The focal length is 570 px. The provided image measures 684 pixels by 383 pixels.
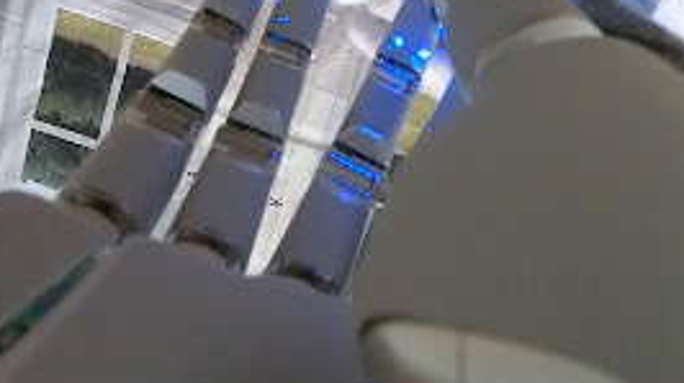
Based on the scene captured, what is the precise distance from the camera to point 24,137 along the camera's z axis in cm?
64.9

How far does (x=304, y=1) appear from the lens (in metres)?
0.145

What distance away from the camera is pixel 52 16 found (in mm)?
617

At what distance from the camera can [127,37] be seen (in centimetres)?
62.4
